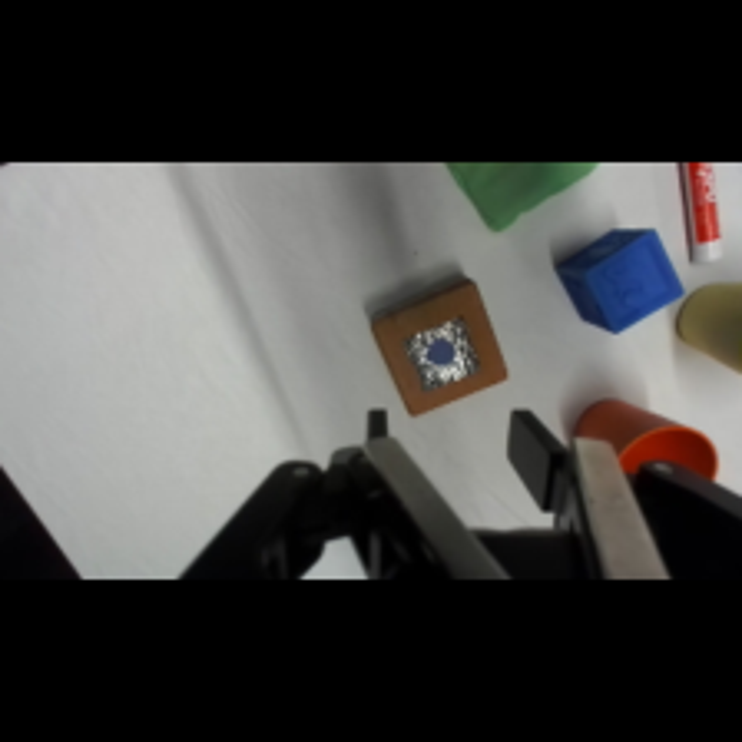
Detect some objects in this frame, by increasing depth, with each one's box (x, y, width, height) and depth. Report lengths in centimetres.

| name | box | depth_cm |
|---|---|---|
| blue cube | [556, 229, 130, 106] | 29.8 |
| orange cup | [576, 401, 143, 79] | 30.6 |
| brown wooden block | [374, 282, 133, 135] | 31.5 |
| beige cup | [679, 285, 63, 89] | 31.6 |
| green object | [447, 162, 149, 70] | 32.0 |
| red and white marker | [682, 162, 40, 103] | 32.3 |

